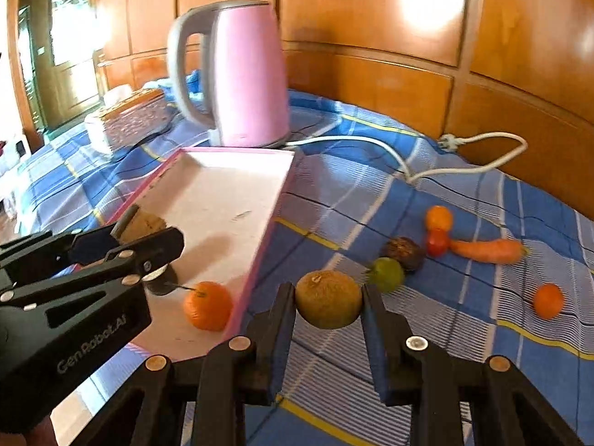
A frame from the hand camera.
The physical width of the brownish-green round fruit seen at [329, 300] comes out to 27 mm.
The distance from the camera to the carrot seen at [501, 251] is 272 mm.
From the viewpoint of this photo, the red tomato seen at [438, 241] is 282 mm away.
